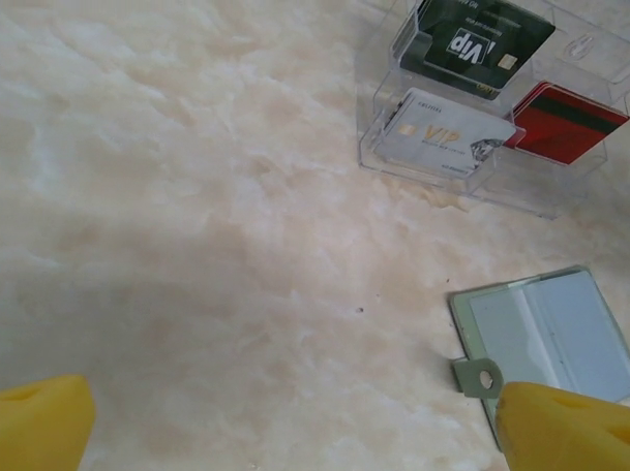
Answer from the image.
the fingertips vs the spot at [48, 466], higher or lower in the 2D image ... higher
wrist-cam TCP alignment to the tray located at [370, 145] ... right 5.3 centimeters and up 1.4 centimeters
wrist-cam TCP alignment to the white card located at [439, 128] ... right 9.6 centimeters and up 2.7 centimeters
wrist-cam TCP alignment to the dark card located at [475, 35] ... right 11.4 centimeters and up 8.3 centimeters
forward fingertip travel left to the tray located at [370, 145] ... 22.0 centimeters
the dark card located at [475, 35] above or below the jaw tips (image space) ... above
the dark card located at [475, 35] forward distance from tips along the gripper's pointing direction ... 22.1 centimeters
